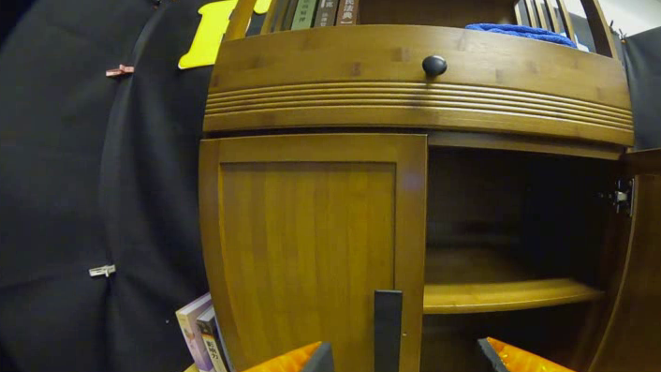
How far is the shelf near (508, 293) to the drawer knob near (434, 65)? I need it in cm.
33.8
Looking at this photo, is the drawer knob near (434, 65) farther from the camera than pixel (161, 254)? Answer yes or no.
No
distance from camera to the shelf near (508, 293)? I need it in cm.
31.8
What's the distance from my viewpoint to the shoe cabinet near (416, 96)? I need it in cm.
30.7
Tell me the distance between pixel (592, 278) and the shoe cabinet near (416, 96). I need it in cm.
37.6
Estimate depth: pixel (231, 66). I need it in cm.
35.6
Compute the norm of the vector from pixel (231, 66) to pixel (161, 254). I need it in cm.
76.1
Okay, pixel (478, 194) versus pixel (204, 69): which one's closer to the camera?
pixel (478, 194)
